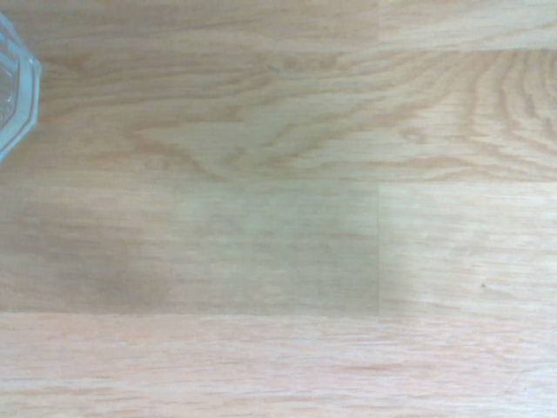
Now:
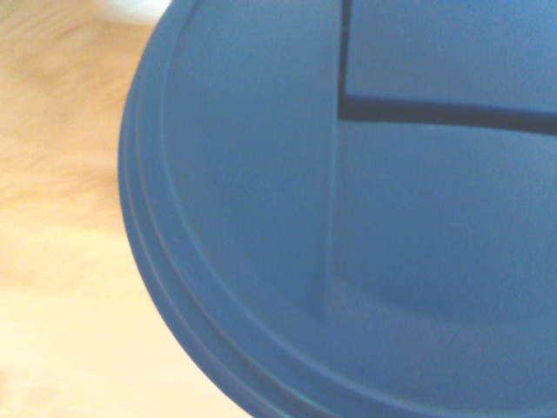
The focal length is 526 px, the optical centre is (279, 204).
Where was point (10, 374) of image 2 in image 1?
out of view
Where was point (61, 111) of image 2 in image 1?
out of view
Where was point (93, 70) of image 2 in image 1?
out of view
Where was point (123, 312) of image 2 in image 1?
out of view
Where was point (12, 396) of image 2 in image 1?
out of view
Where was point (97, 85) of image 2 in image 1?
out of view
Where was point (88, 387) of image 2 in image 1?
out of view
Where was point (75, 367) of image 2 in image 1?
out of view
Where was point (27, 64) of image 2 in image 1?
out of view
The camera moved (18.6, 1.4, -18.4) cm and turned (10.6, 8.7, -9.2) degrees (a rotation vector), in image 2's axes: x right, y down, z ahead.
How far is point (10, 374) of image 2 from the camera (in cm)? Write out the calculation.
Match in image 1: out of view, so can't triangulate
Estimated depth ≈ 33.6 cm
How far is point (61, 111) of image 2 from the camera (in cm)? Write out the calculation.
Match in image 1: out of view, so can't triangulate
Estimated depth ≈ 39.5 cm
